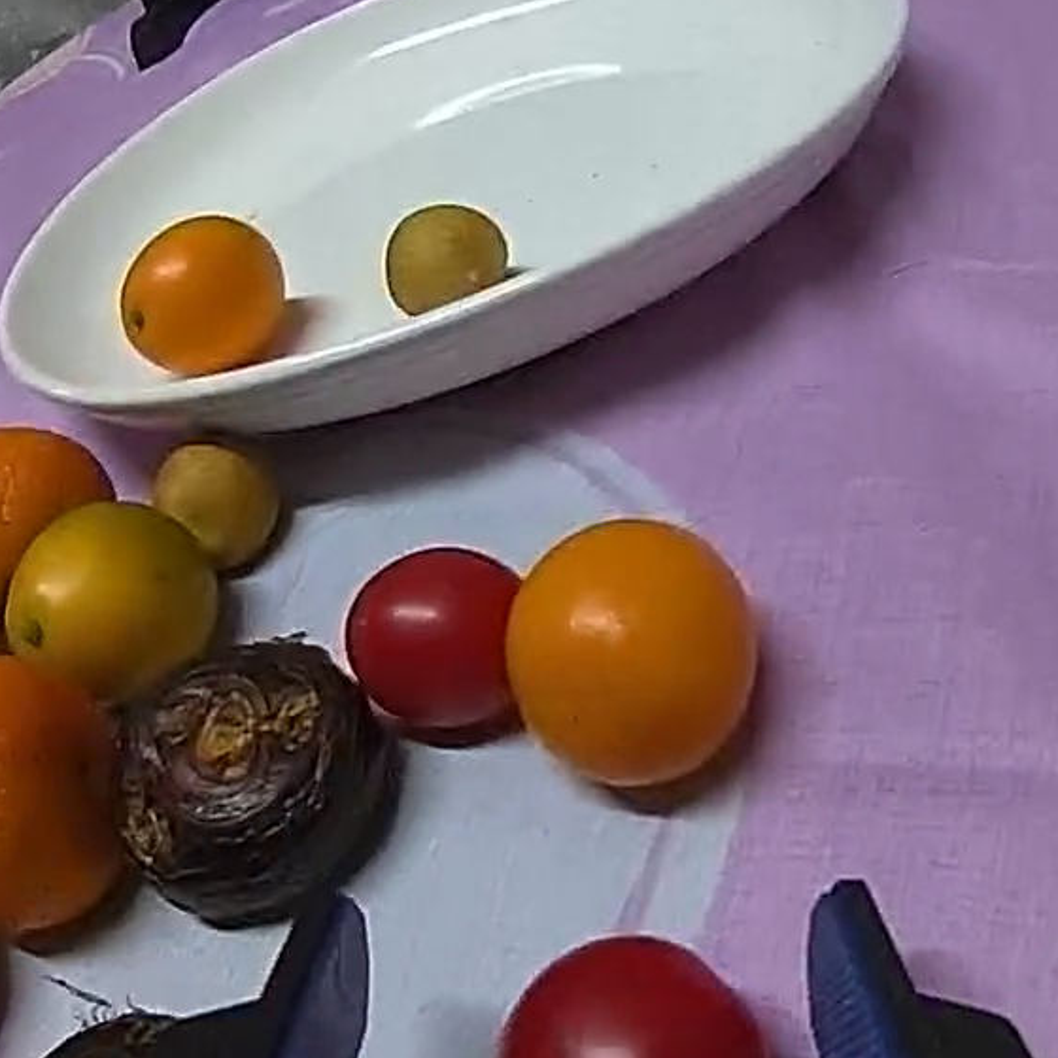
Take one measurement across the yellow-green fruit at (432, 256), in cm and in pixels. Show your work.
True size ≈ 2.7 cm
Edges: (386, 274), (501, 232)
Apparent size = √((501 - 386)² + (274 - 232)²) = 122 px
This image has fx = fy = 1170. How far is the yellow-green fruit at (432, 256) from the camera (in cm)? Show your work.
Distance = focal length · true size / apparent size = 1170 · 2.7 / 122 = 25.9 cm
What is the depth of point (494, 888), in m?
0.16
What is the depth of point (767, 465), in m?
0.20
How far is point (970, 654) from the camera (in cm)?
16.2
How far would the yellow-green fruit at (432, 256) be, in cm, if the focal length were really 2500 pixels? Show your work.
Distance = focal length · true size / apparent size = 2500 · 2.7 / 122 = 55.3 cm
